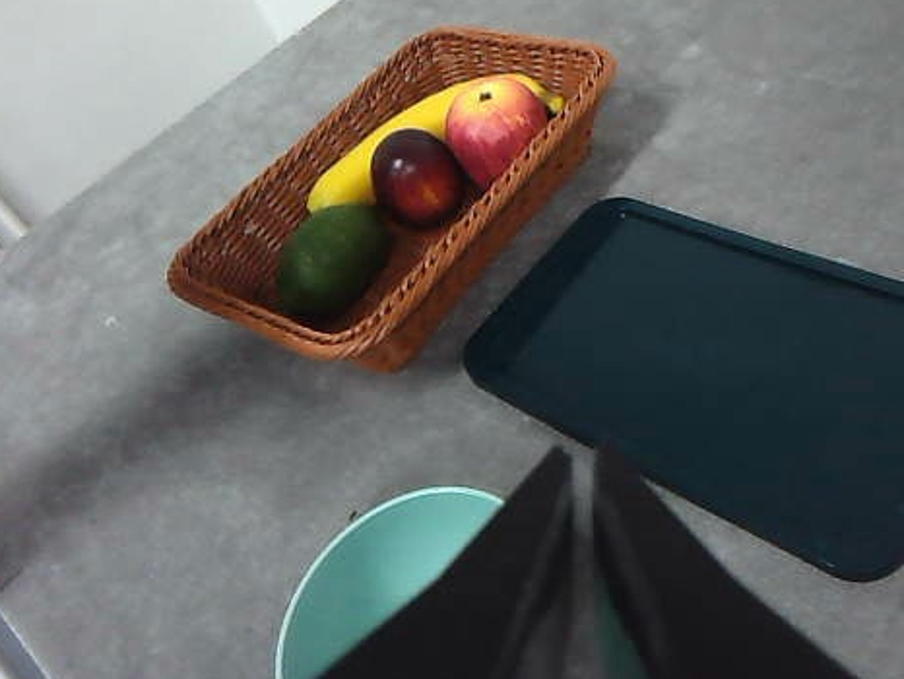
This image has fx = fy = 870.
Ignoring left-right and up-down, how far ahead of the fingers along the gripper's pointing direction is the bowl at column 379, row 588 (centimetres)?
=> Approx. 22.0 centimeters.
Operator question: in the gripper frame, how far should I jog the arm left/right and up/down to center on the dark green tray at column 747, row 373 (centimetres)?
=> 8.9 centimeters to the right, 14.9 centimeters down.
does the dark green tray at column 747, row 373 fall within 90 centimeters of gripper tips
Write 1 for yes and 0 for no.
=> 1
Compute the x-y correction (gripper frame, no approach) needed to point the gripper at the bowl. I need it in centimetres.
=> 9.2 centimeters to the left, 21.5 centimeters down.
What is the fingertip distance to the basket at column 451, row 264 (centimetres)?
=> Approx. 39.0 centimeters.
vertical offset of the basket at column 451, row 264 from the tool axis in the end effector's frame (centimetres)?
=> 11.1 centimeters down.
